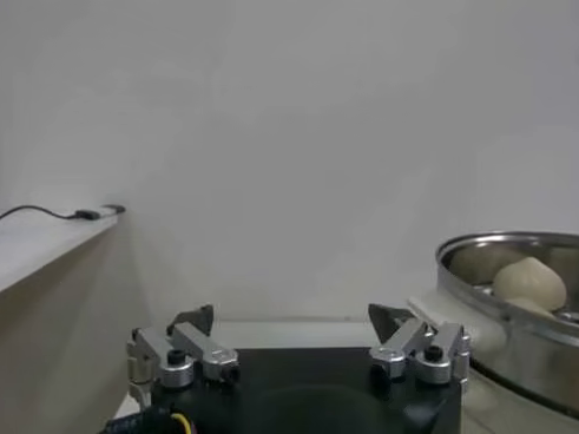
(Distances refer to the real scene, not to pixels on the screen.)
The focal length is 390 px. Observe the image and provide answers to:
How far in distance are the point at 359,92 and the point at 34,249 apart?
53.0cm

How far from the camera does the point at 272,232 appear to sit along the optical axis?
703mm

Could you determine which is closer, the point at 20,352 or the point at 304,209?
the point at 304,209

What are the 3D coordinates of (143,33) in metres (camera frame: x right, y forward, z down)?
(-0.240, 0.622, -0.299)

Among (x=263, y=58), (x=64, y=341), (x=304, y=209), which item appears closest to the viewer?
(x=263, y=58)

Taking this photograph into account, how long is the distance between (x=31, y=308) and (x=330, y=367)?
786 millimetres

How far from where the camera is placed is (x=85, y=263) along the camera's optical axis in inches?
28.14

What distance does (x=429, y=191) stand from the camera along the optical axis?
0.687 metres

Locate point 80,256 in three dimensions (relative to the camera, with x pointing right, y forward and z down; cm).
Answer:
(-39.5, 71.1, 7.5)

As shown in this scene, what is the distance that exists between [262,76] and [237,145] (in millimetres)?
121

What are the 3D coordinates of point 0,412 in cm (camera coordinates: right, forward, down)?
(-61.5, 78.5, 41.5)

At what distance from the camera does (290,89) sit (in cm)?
64.4

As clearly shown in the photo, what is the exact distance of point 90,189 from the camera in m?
0.682

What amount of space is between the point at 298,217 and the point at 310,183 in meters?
0.065

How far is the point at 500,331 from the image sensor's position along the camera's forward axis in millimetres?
319

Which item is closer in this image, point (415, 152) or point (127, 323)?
point (415, 152)

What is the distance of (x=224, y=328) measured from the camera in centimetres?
70.2

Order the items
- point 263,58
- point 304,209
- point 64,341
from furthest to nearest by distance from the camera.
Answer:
point 64,341, point 304,209, point 263,58

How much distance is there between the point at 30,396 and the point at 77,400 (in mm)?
101

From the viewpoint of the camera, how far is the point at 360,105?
651 millimetres

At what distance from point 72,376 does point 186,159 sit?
51.4cm

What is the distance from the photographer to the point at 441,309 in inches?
14.19

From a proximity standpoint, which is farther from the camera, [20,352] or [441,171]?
[20,352]
